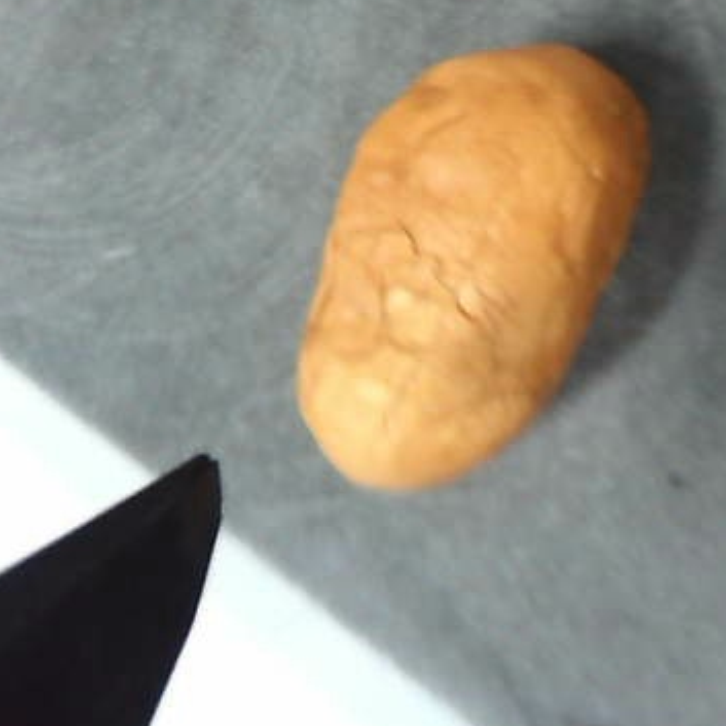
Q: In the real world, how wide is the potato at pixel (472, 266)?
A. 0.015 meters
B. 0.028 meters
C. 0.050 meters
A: C
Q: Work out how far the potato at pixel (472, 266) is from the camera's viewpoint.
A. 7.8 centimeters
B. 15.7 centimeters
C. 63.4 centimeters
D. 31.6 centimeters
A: B
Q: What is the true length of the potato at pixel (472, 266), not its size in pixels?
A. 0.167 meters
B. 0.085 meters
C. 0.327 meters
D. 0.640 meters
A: B
